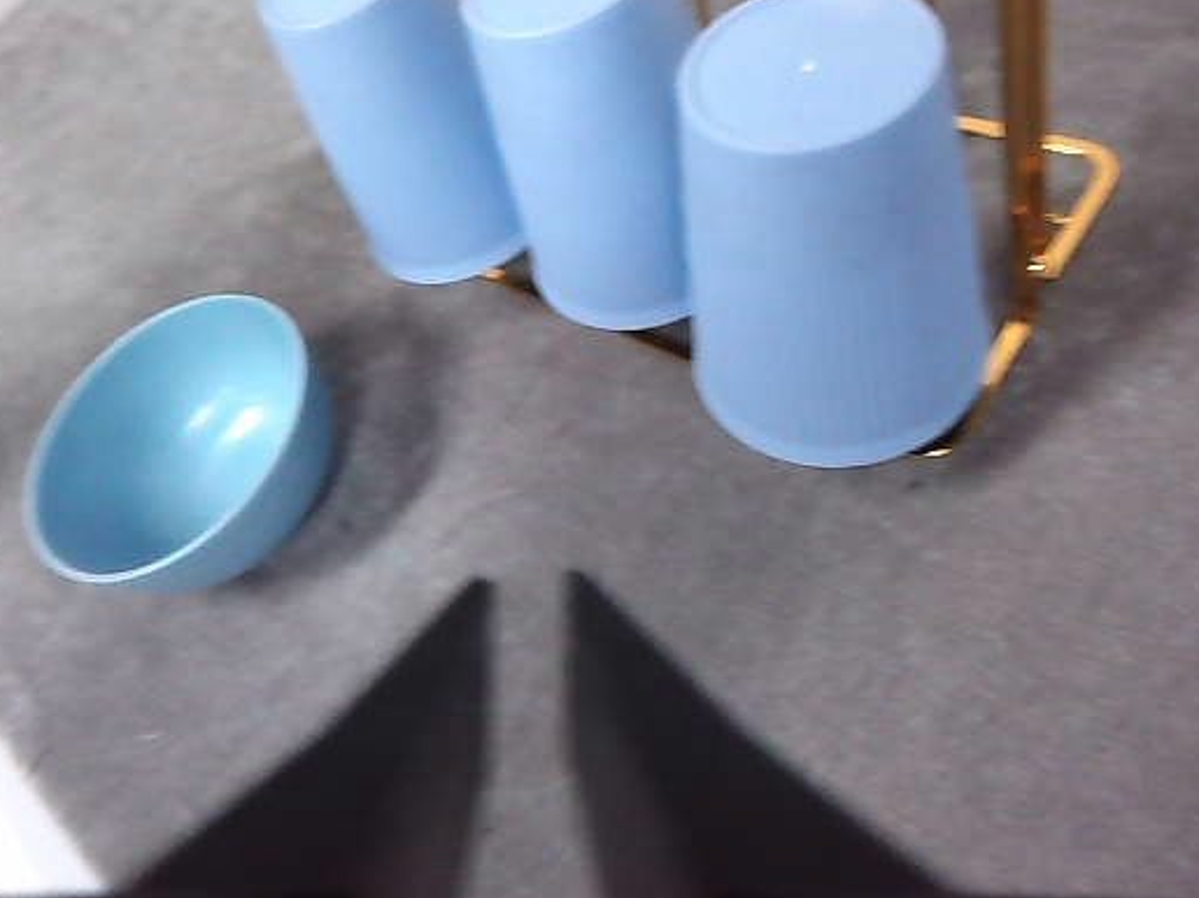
What would you say the width of the bowl at (182, 440) is, in cm? 12.0 cm, roughly.
How far away from the viewer does the bowl at (182, 440) sit, in cm? The camera is 43.8 cm from the bowl at (182, 440).
